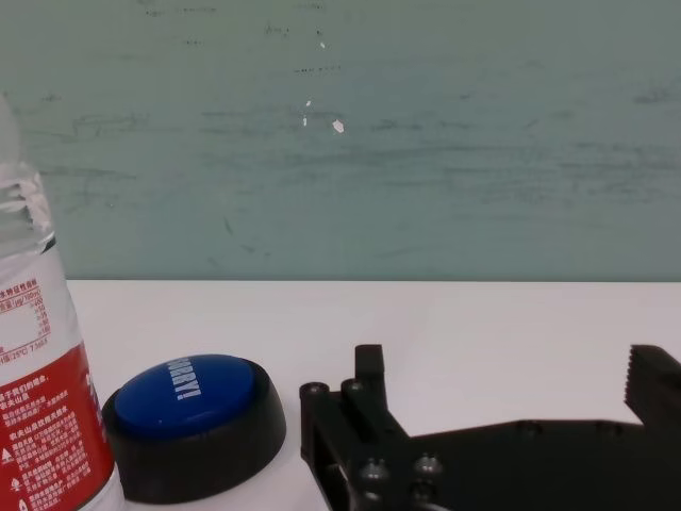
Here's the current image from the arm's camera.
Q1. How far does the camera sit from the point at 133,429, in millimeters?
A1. 282 millimeters

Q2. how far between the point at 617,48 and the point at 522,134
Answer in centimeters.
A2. 7.8 centimeters

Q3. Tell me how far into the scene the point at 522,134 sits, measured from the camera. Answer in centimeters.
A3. 45.0 centimeters

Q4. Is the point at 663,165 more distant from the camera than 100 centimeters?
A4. No

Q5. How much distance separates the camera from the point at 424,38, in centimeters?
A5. 44.6 centimeters

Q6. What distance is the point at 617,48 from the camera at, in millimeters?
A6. 416 millimeters

